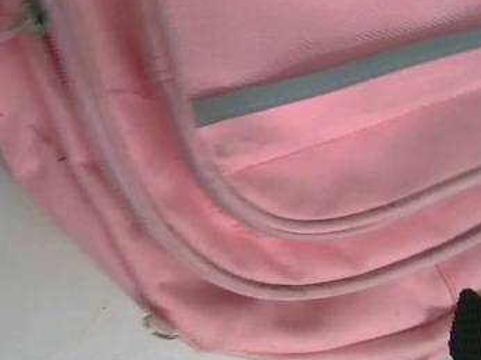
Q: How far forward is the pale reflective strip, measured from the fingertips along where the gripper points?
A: 13.4 cm
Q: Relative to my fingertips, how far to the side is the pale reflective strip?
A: right: 8.0 cm
